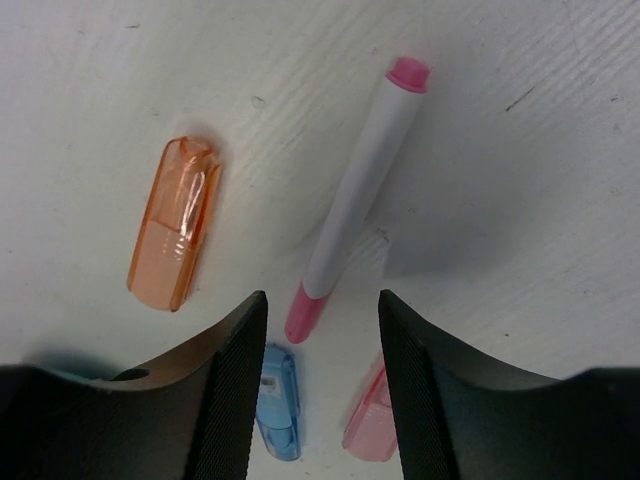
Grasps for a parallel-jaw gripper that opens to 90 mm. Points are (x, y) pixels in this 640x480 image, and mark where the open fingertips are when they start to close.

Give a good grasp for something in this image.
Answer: [[127, 201], [229, 251]]

